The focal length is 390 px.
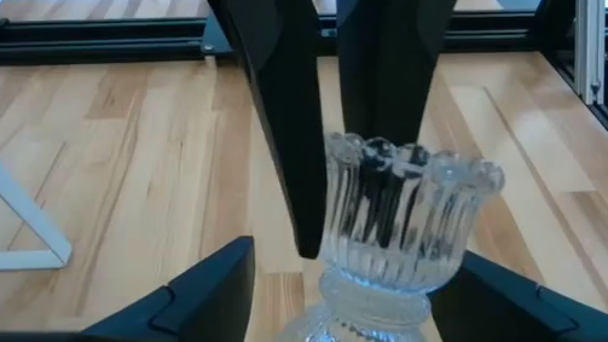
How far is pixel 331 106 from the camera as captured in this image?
1.516ft

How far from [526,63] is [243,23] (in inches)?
21.84

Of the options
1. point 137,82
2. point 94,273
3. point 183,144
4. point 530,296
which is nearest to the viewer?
point 530,296

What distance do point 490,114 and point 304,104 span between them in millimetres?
427

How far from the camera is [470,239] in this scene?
0.324 m

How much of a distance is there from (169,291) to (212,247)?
0.254 meters

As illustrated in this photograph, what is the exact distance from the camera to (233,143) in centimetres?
40.5

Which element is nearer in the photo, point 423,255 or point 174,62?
point 423,255

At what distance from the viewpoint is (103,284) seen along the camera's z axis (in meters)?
0.297

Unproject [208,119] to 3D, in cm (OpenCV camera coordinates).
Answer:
(-10.5, -5.7, 43.3)

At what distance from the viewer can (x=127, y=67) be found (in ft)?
1.656

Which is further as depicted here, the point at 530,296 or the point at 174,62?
the point at 174,62

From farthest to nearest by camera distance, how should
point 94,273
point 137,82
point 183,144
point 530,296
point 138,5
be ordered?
point 138,5
point 137,82
point 183,144
point 94,273
point 530,296

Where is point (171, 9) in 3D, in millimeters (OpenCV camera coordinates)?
(-201, -244, 601)

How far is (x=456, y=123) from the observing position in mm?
431

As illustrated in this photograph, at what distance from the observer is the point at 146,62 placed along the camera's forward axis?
0.512 m

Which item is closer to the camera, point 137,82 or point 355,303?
point 355,303

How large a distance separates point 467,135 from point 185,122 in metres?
0.303

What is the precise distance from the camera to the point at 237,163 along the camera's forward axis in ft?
1.263

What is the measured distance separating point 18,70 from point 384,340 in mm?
585

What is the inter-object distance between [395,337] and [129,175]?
1.131 feet

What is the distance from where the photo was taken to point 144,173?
0.376m

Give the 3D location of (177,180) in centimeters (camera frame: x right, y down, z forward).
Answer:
(-12.0, 0.9, 36.9)
